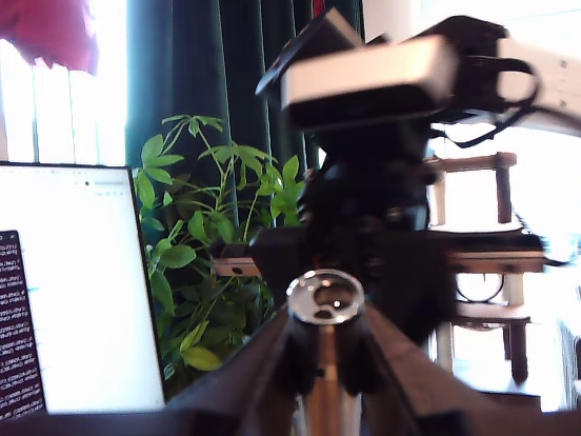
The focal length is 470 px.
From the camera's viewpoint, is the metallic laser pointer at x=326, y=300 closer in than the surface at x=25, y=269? Yes
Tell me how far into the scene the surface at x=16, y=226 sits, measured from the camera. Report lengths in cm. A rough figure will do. 48 cm
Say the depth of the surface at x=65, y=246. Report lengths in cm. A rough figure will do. 53 cm
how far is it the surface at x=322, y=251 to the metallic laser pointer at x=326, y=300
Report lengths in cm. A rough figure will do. 15 cm
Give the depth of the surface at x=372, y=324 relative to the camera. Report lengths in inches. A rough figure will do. 4 in
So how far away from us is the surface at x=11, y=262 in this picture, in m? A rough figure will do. 0.47 m
